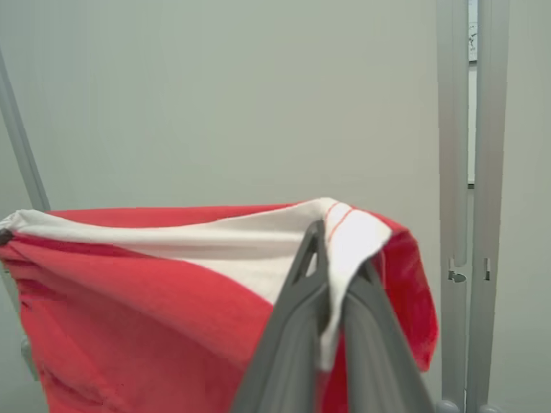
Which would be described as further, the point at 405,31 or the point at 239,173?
the point at 239,173

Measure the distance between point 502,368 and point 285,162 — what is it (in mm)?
464

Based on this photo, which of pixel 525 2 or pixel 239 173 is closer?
pixel 525 2

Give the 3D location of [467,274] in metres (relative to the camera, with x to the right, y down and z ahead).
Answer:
(0.280, 0.100, 0.490)

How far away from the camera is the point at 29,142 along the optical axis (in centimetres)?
88.3

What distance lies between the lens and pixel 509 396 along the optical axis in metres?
0.51

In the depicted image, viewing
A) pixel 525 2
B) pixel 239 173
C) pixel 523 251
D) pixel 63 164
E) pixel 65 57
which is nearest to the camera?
pixel 525 2

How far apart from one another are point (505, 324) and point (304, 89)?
0.46 metres

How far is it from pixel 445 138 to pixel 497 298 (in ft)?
0.80

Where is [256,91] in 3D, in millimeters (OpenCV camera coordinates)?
(-28, -185, 580)

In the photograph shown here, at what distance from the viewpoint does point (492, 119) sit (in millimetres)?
423

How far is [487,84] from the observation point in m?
0.41

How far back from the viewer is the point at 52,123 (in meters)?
0.83

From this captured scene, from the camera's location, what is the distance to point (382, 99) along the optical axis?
0.48 m

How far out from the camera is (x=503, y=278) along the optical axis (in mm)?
466

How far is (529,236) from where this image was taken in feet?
1.43

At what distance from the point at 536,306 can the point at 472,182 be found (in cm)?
19.8

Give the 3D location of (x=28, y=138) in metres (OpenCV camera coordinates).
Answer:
(-0.567, -0.158, 0.883)

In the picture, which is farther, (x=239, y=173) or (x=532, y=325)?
(x=239, y=173)

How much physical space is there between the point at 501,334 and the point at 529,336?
36 mm

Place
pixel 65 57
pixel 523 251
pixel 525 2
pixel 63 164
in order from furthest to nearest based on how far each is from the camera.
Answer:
pixel 63 164, pixel 65 57, pixel 523 251, pixel 525 2

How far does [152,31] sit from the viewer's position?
65.0cm

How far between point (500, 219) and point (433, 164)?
117 millimetres
